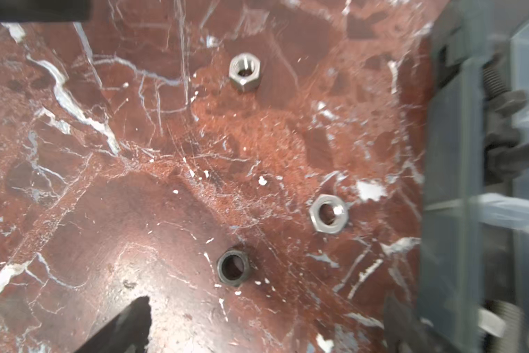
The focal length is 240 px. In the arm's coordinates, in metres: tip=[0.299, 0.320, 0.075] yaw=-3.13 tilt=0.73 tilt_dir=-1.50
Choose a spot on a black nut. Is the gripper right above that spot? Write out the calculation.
Black nut: at (232, 269)
Where the gripper would land: (266, 281)
Gap right in the picture ≈ -0.022 m
Gap up in the picture ≈ 0.008 m
Picture right, in the arm's axes = (cos(yaw), sin(yaw)) = (cos(-3.13), sin(-3.13)) = (-1.000, -0.012)
Picture up, in the arm's axes = (-sin(yaw), cos(yaw)) = (0.012, -1.000)
Move = gap right × picture right + gap up × picture up = -0.022 × (-1.000, -0.012) + 0.008 × (0.012, -1.000) = (0.022, -0.008) m
Target = tip + move = (0.299, 0.320) + (0.022, -0.008) = (0.321, 0.312) m
Length of the move = √(0.022² + (-0.008)²) = 0.023 m
Lined up (within 0.02 m)? 0.023 ≥ 0.02, so no
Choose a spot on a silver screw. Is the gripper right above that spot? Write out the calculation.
Silver screw: at (501, 317)
Where the gripper would land: (266, 281)
Gap right in the picture ≈ 0.138 m
Gap up in the picture ≈ -0.016 m
Picture right, in the arm's axes = (cos(yaw), sin(yaw)) = (cos(-3.13), sin(-3.13)) = (-1.000, -0.012)
Picture up, in the arm's axes = (-sin(yaw), cos(yaw)) = (0.012, -1.000)
Move = gap right × picture right + gap up × picture up = 0.138 × (-1.000, -0.012) + (-0.016) × (0.012, -1.000) = (-0.138, 0.014) m
Target = tip + move = (0.299, 0.320) + (-0.138, 0.014) = (0.161, 0.334) m
Length of the move = √((-0.138)² + 0.014²) = 0.139 m
Lined up (within 0.02 m)? 0.139 ≥ 0.02, so no
